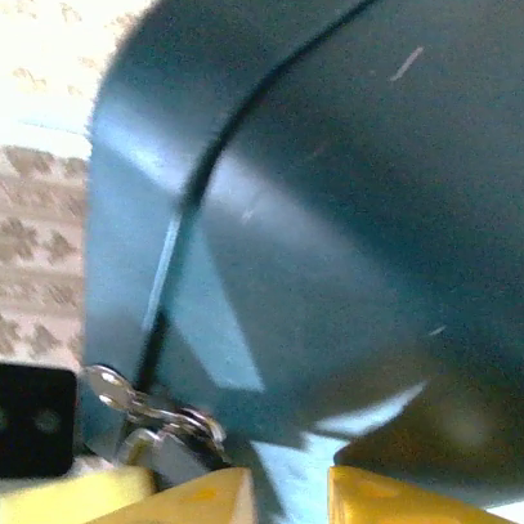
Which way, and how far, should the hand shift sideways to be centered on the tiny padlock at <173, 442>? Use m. left: 0.024 m
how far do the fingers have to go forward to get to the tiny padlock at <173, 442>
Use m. 0.015 m
